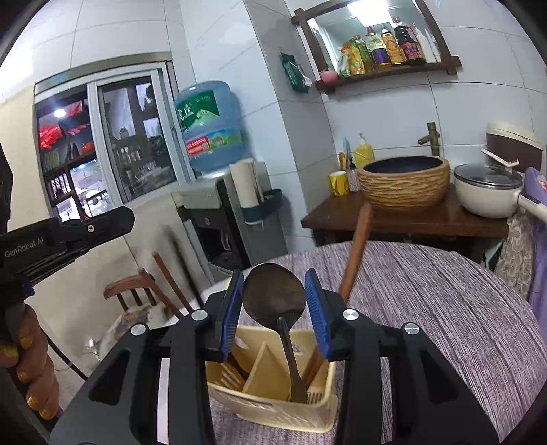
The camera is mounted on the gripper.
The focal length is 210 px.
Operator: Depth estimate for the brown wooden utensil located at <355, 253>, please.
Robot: Approx. 14.0 cm
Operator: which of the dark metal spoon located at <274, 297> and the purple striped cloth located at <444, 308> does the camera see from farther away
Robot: The purple striped cloth
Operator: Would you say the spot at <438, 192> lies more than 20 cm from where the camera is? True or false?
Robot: True
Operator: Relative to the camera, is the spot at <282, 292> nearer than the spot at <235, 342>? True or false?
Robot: True
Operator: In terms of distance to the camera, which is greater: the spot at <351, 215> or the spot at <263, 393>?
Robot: The spot at <351, 215>
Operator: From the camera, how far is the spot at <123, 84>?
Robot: Approx. 69.6 cm
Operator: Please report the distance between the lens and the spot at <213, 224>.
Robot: Approx. 85.7 cm
